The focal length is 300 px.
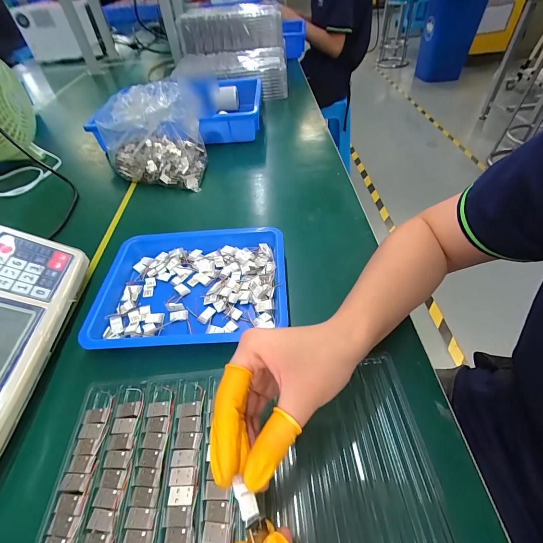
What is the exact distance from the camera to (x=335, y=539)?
0.697 feet

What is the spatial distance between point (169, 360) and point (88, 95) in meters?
1.426

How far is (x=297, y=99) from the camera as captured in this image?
80.3 centimetres

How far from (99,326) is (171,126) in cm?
39.3

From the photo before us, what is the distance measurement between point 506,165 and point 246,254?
0.274 meters

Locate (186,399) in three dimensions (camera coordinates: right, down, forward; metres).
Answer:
(-0.078, 0.117, 0.275)

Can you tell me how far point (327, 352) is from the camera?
0.663 feet

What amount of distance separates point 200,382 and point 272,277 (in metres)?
0.134

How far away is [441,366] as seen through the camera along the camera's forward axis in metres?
1.084

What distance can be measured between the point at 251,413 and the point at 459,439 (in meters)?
0.173

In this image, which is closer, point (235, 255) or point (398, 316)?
point (398, 316)

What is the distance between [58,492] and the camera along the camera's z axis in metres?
0.231

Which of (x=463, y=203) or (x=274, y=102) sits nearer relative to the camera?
(x=463, y=203)

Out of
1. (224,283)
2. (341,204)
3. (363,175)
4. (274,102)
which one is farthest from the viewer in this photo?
(363,175)

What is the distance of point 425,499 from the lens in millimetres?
222

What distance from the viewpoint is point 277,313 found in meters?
0.329

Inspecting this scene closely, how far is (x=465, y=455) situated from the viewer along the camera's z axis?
0.236m

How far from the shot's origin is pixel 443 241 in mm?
328

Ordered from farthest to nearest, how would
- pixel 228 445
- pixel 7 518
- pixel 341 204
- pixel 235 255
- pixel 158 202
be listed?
pixel 158 202 > pixel 341 204 > pixel 235 255 > pixel 7 518 > pixel 228 445

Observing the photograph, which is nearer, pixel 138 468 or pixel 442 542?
pixel 442 542

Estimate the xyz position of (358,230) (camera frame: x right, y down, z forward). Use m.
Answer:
(0.124, -0.059, 0.431)

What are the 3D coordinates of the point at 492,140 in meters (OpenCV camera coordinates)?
(1.458, -0.866, 1.986)

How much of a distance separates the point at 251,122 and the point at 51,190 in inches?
16.59
